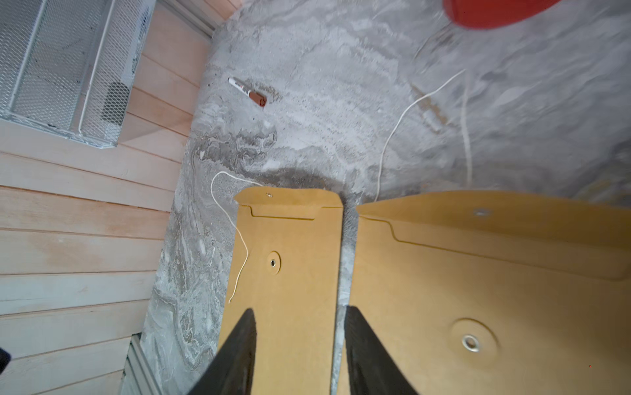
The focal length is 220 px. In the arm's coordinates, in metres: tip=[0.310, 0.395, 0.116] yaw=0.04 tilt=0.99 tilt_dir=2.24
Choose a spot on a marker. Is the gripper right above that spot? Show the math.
Marker: at (257, 97)
Where the gripper would land: (393, 296)
Gap right in the picture ≈ -0.180 m
Gap up in the picture ≈ 0.253 m
Picture right, in the arm's axes = (cos(yaw), sin(yaw)) = (cos(0.04), sin(0.04)) = (0.999, 0.040)
Picture up, in the arm's axes = (-sin(yaw), cos(yaw)) = (-0.040, 0.999)
Move = gap right × picture right + gap up × picture up = -0.180 × (0.999, 0.040) + 0.253 × (-0.040, 0.999) = (-0.190, 0.246) m
New position = tip + move = (0.310, 0.395) + (-0.190, 0.246) = (0.120, 0.641) m
Distance to move = √((-0.190)² + 0.246²) = 0.311 m
Lined up (within 0.02 m)? 0.311 ≥ 0.02, so no
